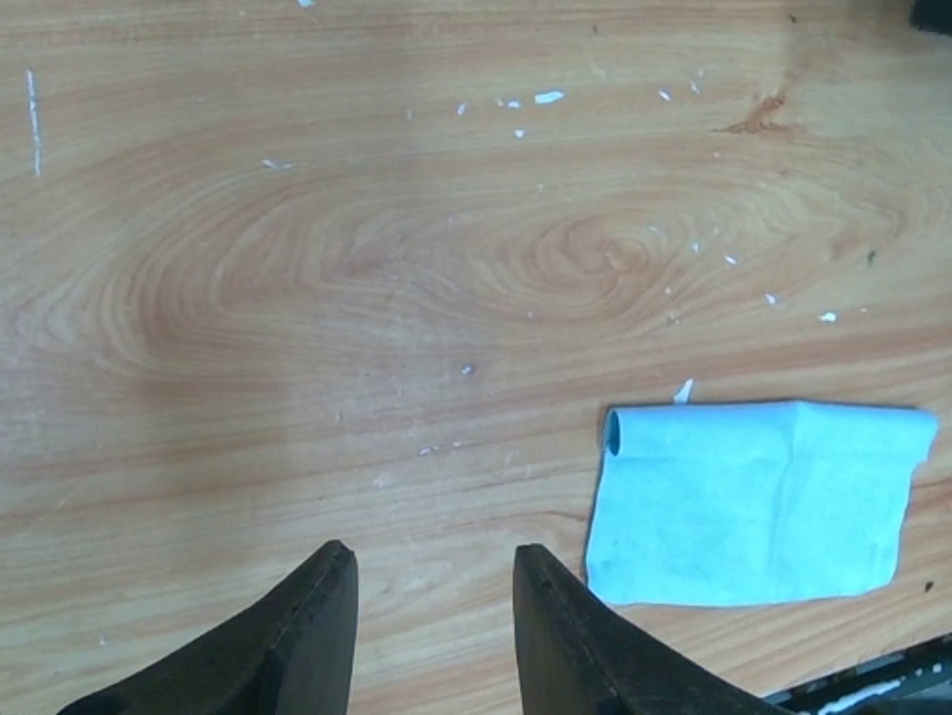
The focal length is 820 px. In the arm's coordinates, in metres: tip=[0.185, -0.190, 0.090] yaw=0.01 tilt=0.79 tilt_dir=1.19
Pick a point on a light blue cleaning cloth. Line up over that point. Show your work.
Light blue cleaning cloth: pixel (749, 514)
Spot straight below the gripper: (327, 476)
Error right in the image ≈ 0.146 m
Error up in the image ≈ -0.019 m
Image right, in the arm's axes = (cos(yaw), sin(yaw)) = (cos(0.01), sin(0.01)) = (1.000, 0.010)
Image up, in the arm's axes = (-sin(yaw), cos(yaw)) = (-0.010, 1.000)
Move = error right × image right + error up × image up = 0.146 × (1.000, 0.010) + (-0.019) × (-0.010, 1.000) = (0.146, -0.018) m
Target = tip + move = (0.185, -0.190) + (0.146, -0.018) = (0.331, -0.208) m
Length of the move = √(0.146² + (-0.018)²) = 0.147 m
Lined up before moving (within 0.02 m)? 0.147 ≥ 0.02, so no
